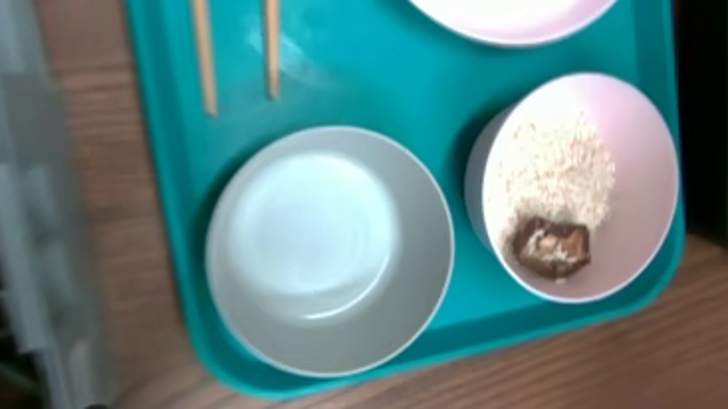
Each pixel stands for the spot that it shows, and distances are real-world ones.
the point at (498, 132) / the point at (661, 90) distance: 13 centimeters
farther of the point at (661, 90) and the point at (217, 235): the point at (661, 90)
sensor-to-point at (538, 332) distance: 38 centimeters
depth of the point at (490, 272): 38 centimeters
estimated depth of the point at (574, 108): 37 centimeters
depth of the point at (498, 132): 33 centimeters
